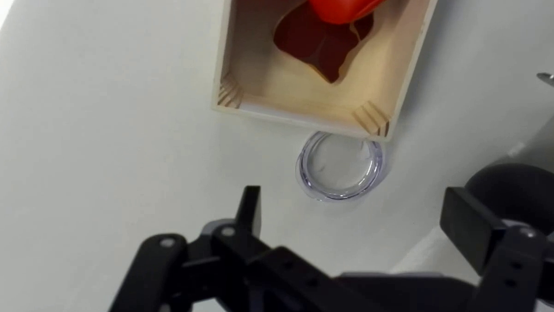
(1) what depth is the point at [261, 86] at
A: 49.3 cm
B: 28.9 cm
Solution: B: 28.9 cm
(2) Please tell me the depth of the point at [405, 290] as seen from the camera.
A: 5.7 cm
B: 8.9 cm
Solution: B: 8.9 cm
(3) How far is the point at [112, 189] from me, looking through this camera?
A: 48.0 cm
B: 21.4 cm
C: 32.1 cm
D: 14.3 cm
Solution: C: 32.1 cm
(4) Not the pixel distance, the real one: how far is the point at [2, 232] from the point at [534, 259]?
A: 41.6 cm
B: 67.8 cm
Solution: A: 41.6 cm
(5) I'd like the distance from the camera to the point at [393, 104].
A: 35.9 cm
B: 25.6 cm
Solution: B: 25.6 cm
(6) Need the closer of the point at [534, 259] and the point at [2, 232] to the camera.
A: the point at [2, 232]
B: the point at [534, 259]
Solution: B: the point at [534, 259]
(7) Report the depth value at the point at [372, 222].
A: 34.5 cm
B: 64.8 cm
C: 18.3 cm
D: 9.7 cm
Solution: A: 34.5 cm
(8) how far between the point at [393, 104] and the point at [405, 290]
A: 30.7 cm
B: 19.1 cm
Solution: B: 19.1 cm
